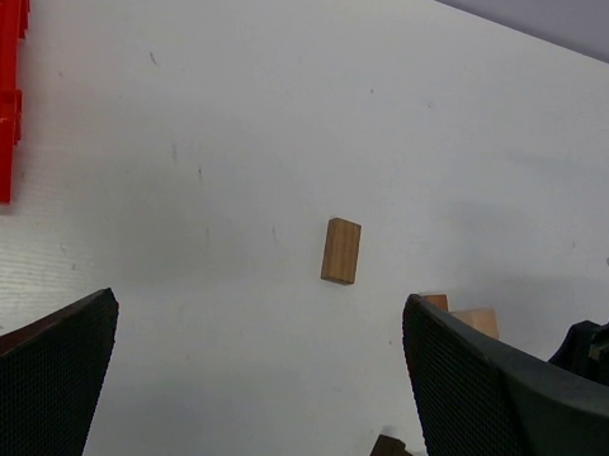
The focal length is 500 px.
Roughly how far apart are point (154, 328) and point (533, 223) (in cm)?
48.8

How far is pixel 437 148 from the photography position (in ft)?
1.921

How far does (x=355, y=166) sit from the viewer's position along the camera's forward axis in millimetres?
524

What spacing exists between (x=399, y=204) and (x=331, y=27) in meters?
0.206

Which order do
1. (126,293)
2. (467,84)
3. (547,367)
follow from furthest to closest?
(467,84) > (126,293) > (547,367)

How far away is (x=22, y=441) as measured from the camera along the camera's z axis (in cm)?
9.2

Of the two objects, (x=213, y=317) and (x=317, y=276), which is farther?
(x=317, y=276)

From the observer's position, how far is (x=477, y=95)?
63.7 cm

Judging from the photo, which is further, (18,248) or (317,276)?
(317,276)

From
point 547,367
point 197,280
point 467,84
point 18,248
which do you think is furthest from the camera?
point 467,84

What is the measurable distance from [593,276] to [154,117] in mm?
597

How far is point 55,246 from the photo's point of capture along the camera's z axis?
369mm

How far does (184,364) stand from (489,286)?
14.32 inches

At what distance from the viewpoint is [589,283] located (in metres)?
0.673

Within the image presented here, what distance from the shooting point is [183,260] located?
416 millimetres

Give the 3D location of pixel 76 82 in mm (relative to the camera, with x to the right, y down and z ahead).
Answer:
(-188, -120, 402)

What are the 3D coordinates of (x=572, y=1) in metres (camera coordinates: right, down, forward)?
(0.339, -0.287, 0.652)

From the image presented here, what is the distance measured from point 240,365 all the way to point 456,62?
0.455m

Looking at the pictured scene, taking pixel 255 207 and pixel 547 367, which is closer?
pixel 547 367

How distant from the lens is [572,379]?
0.085m

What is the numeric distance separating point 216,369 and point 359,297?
0.529ft

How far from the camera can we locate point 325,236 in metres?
0.489

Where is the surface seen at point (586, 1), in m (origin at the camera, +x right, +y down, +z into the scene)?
(0.357, -0.287, 0.653)
